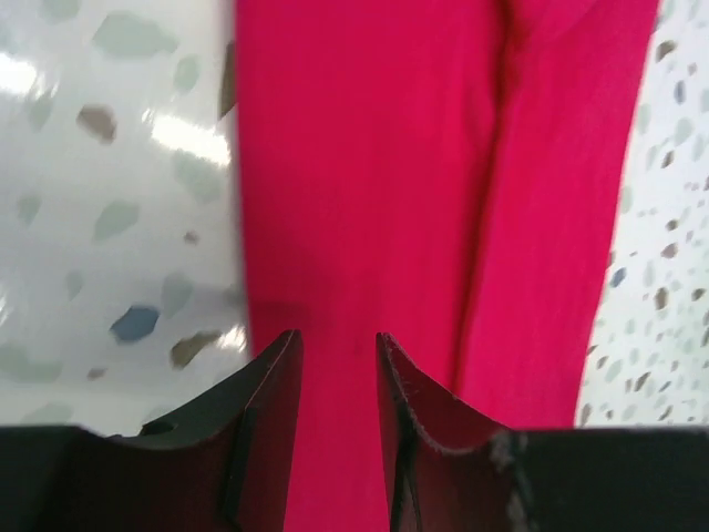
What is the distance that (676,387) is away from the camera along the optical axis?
1.261ft

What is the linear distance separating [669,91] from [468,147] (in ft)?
0.580

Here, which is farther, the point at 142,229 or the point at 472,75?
the point at 472,75

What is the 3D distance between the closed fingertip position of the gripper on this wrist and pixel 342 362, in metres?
0.048

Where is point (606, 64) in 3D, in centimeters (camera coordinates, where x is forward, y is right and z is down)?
(22.3, 12.8, -10.7)

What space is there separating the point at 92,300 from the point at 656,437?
0.153 m

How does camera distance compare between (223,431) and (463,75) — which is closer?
(223,431)

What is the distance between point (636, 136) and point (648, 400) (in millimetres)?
228

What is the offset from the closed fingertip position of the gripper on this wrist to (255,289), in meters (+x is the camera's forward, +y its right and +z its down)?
(0.017, -0.032, -0.017)

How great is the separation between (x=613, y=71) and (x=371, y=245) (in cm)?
16.5

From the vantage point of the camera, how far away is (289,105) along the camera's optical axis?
153 millimetres

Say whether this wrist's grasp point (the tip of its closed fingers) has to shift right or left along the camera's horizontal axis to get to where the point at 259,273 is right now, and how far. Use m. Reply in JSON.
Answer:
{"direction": "left", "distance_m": 0.031}

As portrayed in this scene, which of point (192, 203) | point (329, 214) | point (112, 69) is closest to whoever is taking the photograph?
point (112, 69)

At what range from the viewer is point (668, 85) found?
0.893 feet

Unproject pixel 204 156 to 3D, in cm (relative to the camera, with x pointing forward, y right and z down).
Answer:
(14.6, -5.3, -3.8)

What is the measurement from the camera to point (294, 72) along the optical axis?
0.151 m

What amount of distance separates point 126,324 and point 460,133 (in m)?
0.155

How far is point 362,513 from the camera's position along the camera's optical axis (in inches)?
8.61

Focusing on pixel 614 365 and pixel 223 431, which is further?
pixel 614 365

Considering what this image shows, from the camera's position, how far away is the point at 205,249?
0.153 meters

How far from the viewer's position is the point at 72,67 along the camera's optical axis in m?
0.123

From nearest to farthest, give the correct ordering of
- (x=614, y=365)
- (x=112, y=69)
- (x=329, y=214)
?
(x=112, y=69) → (x=329, y=214) → (x=614, y=365)

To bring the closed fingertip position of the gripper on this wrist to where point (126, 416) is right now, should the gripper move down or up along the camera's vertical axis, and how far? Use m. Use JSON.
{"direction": "down", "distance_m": 0.028}

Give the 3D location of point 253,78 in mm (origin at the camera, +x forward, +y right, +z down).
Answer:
(146, -37, -65)

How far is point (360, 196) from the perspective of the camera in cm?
17.7

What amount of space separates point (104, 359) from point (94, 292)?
24mm

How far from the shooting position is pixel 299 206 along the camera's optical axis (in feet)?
0.540
